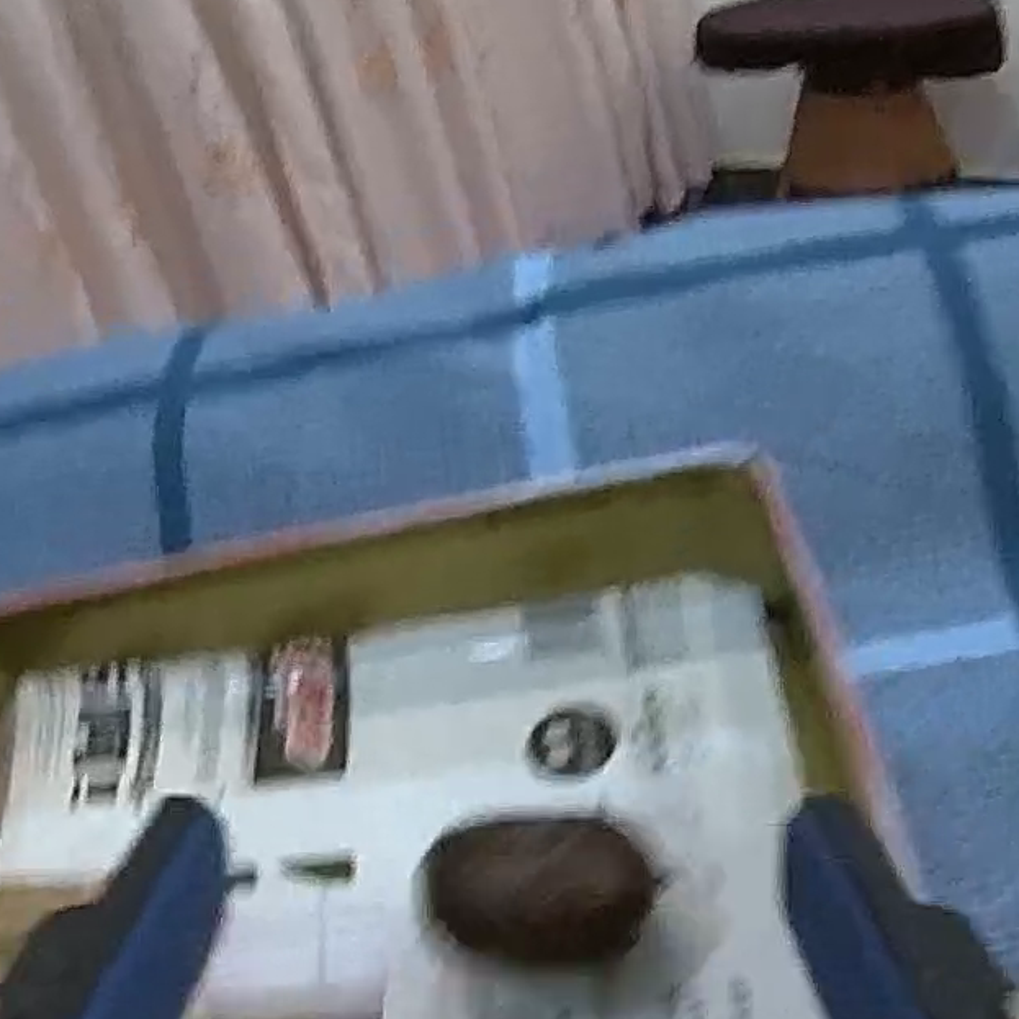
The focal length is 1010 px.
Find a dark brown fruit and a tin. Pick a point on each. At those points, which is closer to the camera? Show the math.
Dark brown fruit: pixel (547, 892), depth ≈ 14.8 cm
Tin: pixel (347, 553), depth ≈ 21.7 cm
Comparison: 14.8 < 21.7
Answer: dark brown fruit
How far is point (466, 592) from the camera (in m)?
0.224
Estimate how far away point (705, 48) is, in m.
1.669
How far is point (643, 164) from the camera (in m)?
2.155
